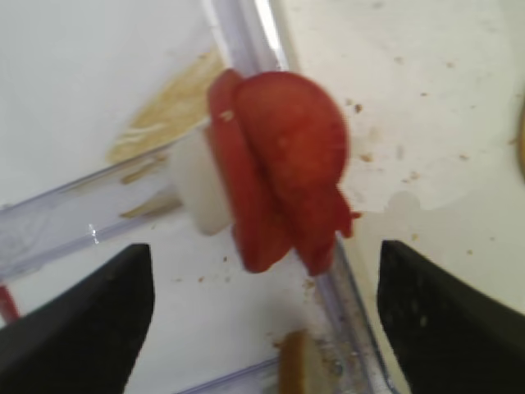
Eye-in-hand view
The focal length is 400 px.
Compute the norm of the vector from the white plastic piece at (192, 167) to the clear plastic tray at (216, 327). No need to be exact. They're about 12 cm apart.
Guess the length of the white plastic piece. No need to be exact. Somewhere around 4 cm.
